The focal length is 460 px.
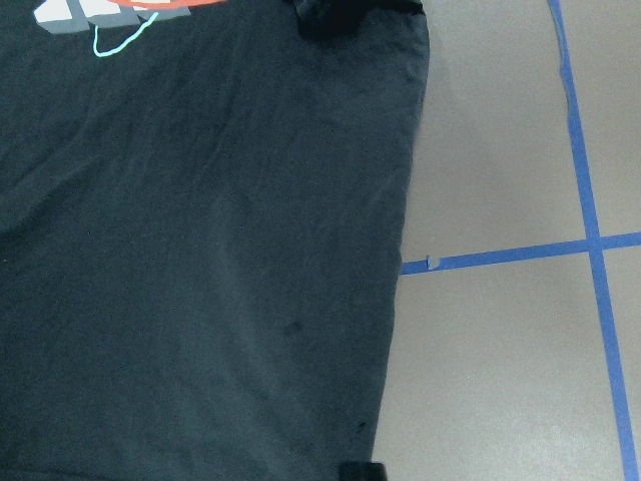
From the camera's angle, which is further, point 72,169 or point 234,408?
point 72,169

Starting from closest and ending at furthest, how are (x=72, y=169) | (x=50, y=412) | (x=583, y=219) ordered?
(x=583, y=219) → (x=50, y=412) → (x=72, y=169)

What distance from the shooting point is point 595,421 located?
1.109ft

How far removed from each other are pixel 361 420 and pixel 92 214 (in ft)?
0.97

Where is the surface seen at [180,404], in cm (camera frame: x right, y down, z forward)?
(-11.5, 13.5, 37.7)

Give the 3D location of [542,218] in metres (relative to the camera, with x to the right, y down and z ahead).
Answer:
(0.175, -0.016, 0.367)

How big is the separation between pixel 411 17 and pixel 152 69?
0.771ft

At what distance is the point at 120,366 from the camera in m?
0.39

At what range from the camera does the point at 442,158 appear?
1.254ft

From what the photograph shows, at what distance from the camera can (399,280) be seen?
0.38m

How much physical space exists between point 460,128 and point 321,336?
205 millimetres

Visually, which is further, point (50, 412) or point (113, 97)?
point (113, 97)

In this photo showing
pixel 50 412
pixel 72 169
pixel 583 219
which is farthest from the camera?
pixel 72 169

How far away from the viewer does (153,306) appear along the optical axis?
39.5 centimetres

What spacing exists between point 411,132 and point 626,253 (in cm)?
18.8

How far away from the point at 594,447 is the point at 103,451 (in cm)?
38.2

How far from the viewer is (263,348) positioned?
37.5 centimetres

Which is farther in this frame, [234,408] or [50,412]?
[50,412]

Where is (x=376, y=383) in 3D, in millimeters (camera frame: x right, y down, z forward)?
(43, 114, 367)

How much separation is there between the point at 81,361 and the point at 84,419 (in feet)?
0.16

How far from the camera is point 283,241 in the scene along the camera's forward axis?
38.9 centimetres

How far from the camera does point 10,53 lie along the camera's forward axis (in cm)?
45.1

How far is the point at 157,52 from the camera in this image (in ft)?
1.40
